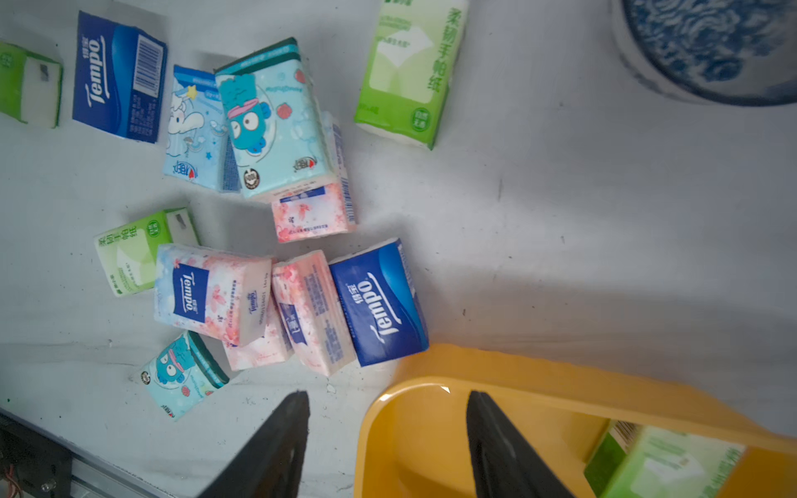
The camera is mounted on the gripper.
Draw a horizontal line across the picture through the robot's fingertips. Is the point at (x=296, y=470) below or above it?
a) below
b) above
a) below
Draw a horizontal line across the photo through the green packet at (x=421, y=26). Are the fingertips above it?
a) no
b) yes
a) no
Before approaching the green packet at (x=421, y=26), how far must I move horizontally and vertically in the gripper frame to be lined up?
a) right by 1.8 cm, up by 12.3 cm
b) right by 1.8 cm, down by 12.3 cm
a) right by 1.8 cm, up by 12.3 cm
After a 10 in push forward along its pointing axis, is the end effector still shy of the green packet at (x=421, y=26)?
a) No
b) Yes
a) No
